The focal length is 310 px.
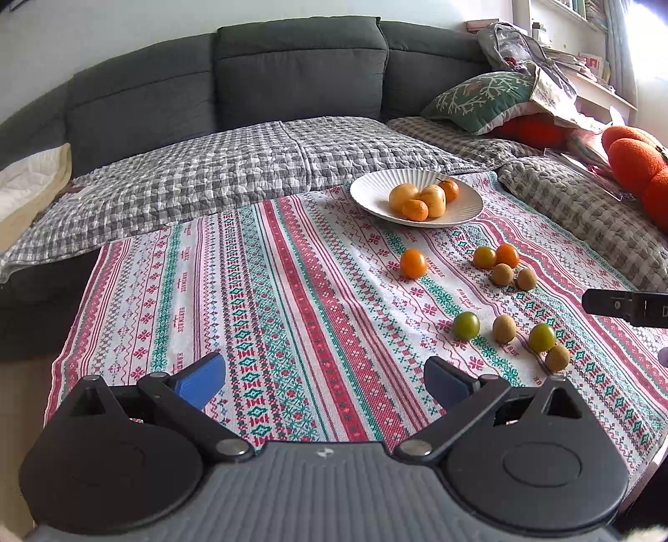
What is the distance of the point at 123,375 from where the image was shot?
26.3 cm

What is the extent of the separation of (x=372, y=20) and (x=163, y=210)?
1.08 meters

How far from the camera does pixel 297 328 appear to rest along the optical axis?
12.10 inches

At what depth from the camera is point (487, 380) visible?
3.58 inches

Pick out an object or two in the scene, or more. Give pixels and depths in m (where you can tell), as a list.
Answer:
- grey sofa (292, 71): 0.853 m
- white ribbed plate (368, 196)
- cloth (292, 292): 0.354 m

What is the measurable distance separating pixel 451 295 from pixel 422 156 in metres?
0.39

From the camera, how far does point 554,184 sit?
0.47 meters

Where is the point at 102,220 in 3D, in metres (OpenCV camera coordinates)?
(-0.432, -0.127, 0.484)

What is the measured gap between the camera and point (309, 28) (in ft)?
2.67

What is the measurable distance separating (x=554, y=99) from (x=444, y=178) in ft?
1.71

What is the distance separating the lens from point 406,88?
0.94 meters

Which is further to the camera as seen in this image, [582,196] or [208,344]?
[582,196]

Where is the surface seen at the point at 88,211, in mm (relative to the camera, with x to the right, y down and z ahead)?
(-497, -157, 502)

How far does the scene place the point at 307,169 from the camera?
545mm

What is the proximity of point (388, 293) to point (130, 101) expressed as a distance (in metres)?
1.08

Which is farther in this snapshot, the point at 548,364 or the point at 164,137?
the point at 164,137

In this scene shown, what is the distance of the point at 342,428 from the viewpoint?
0.23 meters

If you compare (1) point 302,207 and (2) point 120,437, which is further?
(1) point 302,207
